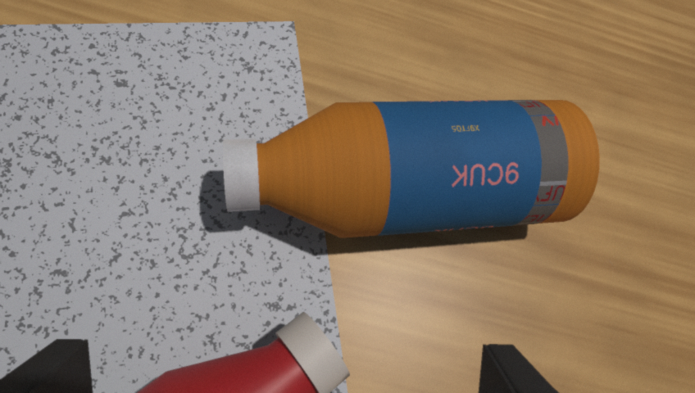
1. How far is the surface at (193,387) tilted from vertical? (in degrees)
42
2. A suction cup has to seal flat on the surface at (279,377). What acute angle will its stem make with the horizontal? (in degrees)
65
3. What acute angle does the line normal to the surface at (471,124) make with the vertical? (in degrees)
15
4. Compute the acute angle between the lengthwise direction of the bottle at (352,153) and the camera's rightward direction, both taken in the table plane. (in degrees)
7
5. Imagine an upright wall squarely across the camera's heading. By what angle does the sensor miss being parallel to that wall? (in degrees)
69
